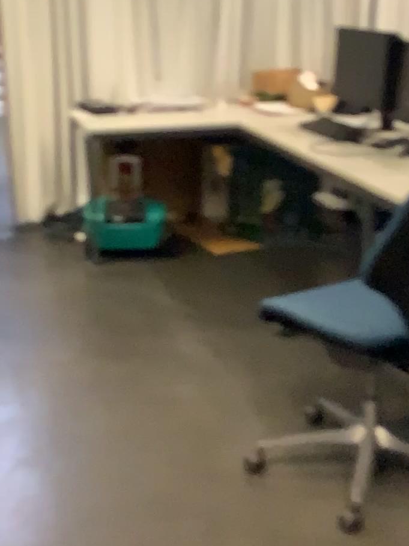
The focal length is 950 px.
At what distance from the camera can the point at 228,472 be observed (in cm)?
295

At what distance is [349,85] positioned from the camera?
4720 millimetres

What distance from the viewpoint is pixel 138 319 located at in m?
4.22

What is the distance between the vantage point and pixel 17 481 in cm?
290

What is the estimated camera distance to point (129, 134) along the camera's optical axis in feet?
16.1

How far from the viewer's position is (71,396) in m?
3.46

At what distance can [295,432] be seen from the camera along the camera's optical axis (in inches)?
126

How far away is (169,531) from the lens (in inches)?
104

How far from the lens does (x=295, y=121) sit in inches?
185

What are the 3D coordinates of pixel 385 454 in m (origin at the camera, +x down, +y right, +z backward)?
(0.53, 0.54, -2.89)
